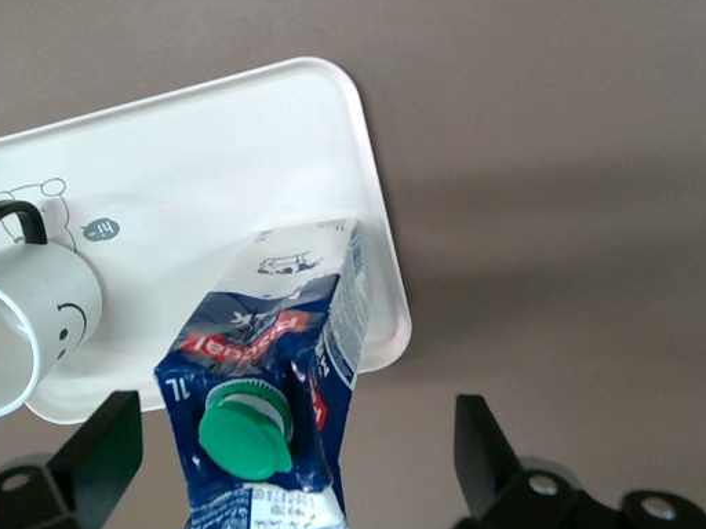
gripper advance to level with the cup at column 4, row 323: 21.1 cm
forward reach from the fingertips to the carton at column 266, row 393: 2.0 cm
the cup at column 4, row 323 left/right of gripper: left
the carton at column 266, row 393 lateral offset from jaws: left by 1.4 cm
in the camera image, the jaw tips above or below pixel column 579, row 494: above
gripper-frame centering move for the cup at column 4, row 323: left by 22.5 cm / down by 4.2 cm
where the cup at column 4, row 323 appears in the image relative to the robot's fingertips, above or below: above
